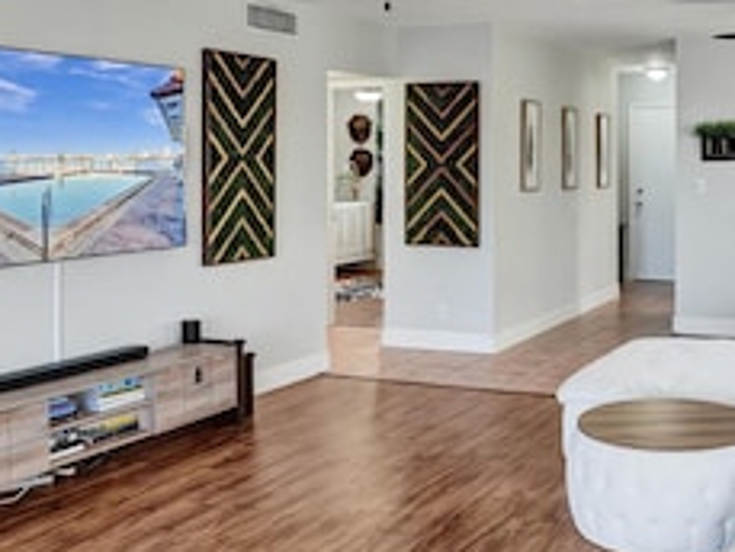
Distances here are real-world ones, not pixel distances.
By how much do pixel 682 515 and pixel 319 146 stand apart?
397cm

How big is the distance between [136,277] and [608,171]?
5511 millimetres

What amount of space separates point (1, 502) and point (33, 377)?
53 cm

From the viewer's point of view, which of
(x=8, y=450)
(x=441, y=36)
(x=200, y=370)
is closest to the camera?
(x=8, y=450)

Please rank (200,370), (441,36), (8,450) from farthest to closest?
(441,36)
(200,370)
(8,450)

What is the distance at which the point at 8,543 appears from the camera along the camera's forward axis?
4.11 m

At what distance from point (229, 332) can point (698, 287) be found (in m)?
3.82

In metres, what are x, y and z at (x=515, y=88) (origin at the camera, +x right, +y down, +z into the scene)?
(1.12, -1.42, 7.38)

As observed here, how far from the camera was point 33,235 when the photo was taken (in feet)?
15.8

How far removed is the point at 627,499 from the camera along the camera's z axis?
3.40 meters

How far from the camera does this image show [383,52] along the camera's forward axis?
288 inches

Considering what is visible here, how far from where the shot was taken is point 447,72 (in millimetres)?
7236

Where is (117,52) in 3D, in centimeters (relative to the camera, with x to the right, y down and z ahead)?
(-119, -112, 521)

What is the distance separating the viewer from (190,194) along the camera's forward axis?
5.71 metres

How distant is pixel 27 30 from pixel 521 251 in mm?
4054

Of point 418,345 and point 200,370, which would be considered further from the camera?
point 418,345

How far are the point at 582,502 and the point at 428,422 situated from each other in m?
1.98

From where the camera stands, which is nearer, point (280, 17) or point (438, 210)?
point (280, 17)

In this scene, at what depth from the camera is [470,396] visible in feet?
19.9

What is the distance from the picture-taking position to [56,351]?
507 centimetres

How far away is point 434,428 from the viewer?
5.41m

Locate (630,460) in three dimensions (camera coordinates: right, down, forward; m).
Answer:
(0.90, 0.63, 3.37)
